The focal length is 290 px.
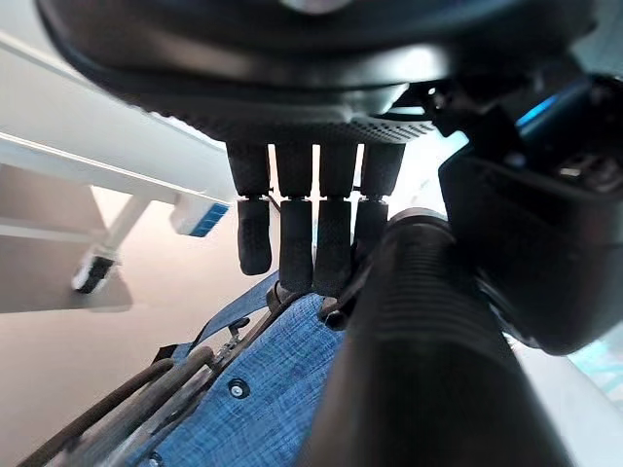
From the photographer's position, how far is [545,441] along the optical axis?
38mm

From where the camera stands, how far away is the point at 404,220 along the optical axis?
0.297 feet

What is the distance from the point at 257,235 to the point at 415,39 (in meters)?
0.092

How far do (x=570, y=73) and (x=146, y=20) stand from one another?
0.227 feet

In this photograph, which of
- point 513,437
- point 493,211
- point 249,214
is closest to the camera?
point 513,437

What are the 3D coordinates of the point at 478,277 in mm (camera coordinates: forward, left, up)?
(68, -35, -8)

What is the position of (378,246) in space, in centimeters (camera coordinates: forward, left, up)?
(9.2, -1.7, -0.1)

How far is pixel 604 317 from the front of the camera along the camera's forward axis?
53mm

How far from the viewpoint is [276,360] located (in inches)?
6.62

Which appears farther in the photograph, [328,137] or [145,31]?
[328,137]

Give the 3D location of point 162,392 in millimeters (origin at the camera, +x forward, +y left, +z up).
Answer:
(216, 119, -109)

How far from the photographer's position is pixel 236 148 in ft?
0.338

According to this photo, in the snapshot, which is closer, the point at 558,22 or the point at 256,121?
the point at 558,22

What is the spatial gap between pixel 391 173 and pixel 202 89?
0.234ft

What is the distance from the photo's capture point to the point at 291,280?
0.118 m

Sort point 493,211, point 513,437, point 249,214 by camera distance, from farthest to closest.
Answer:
point 249,214 > point 493,211 > point 513,437

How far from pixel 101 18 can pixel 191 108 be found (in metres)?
0.019

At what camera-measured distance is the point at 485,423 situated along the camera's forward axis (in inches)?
1.48

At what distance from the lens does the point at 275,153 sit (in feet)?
0.361

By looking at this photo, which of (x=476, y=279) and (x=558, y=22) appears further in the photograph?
(x=476, y=279)

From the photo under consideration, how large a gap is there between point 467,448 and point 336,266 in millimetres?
78

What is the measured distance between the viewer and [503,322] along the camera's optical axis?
2.68 inches
